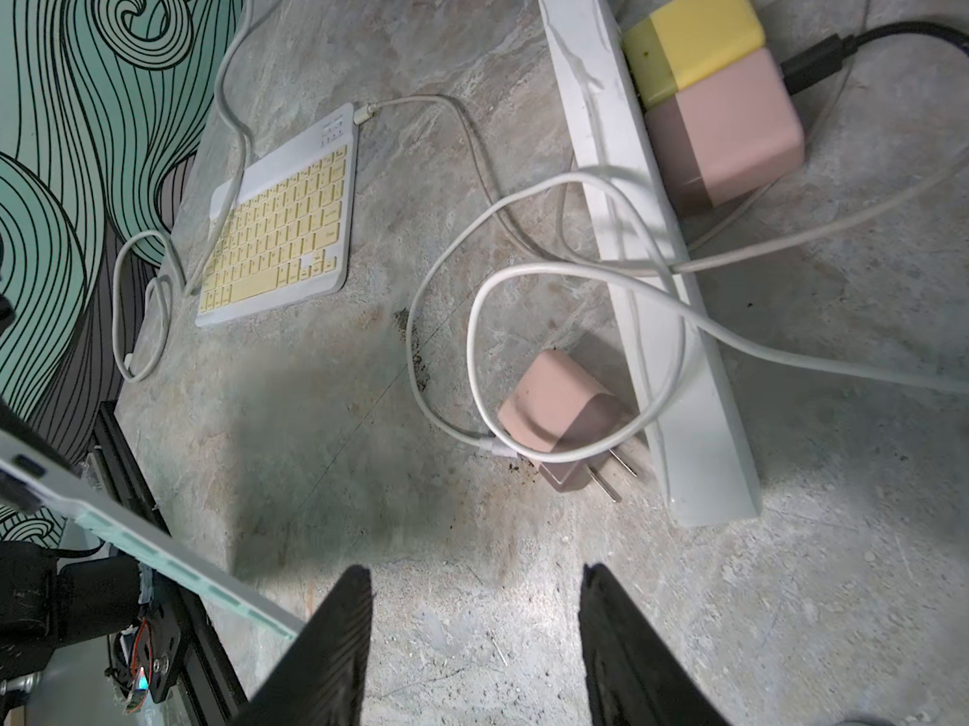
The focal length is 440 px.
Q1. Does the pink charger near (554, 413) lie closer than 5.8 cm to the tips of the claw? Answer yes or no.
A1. No

